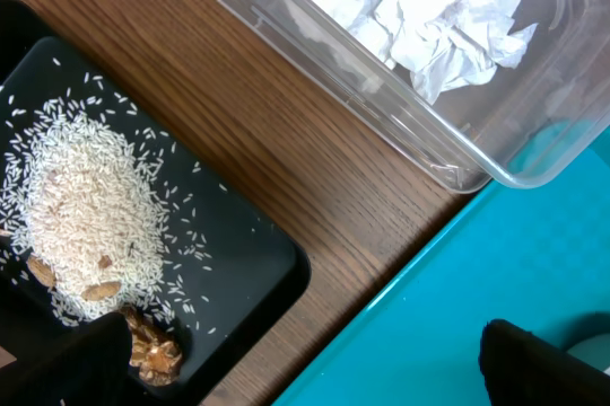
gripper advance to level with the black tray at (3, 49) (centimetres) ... 20.1
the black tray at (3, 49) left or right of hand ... left
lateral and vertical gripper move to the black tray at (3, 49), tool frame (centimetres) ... left: 21.0 and up: 5.8
